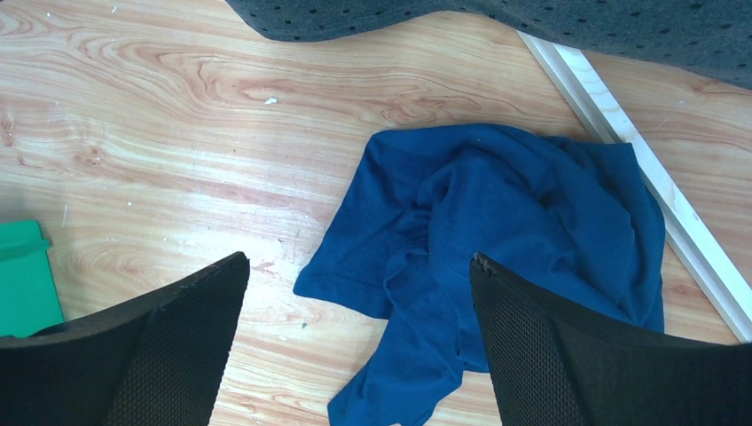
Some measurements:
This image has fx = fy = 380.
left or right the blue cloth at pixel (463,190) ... right
